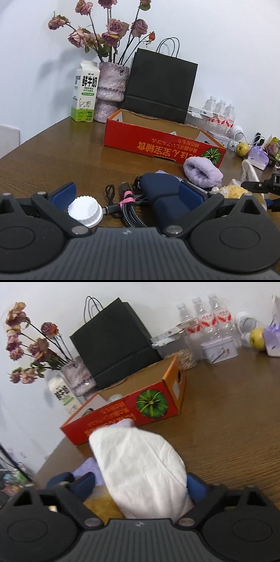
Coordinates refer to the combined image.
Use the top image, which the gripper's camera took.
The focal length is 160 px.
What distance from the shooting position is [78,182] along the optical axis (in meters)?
0.236

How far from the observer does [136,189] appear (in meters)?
0.256

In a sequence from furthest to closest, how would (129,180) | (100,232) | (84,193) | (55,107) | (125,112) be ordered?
(55,107) → (125,112) → (129,180) → (84,193) → (100,232)

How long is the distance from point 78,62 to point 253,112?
3.168 feet

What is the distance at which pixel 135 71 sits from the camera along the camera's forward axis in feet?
1.889

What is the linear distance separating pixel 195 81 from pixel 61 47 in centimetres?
66.1

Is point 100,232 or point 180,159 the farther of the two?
point 180,159

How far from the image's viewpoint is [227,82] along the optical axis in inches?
27.57

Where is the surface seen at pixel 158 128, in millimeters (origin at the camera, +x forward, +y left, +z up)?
(606, -70, 44)

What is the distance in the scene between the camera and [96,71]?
536 mm

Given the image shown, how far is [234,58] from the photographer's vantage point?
65.9 cm

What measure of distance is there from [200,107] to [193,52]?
0.882ft

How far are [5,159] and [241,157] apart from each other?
0.846 metres

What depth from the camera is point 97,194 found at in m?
0.222

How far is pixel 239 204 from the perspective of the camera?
2.96 inches

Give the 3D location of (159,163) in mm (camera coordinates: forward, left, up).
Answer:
(378, -46, -56)

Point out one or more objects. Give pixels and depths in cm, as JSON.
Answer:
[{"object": "vase", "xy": [110, 90], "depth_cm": 57.6}]

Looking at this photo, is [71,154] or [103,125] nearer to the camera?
[71,154]
